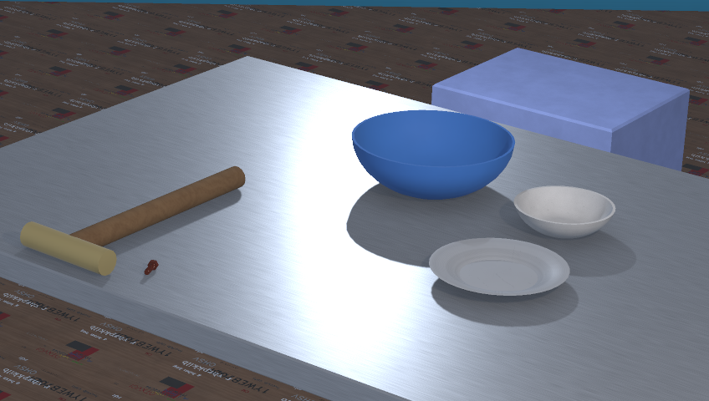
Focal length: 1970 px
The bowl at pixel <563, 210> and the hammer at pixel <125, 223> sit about 48cm from each other.
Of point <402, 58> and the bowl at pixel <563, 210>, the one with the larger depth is point <402, 58>.
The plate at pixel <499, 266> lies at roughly 201cm from the camera.
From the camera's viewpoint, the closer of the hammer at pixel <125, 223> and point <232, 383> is the hammer at pixel <125, 223>.
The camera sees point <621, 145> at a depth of 333cm.
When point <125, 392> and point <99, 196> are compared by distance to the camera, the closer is point <99, 196>.
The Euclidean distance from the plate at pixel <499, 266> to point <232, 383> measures 148cm.
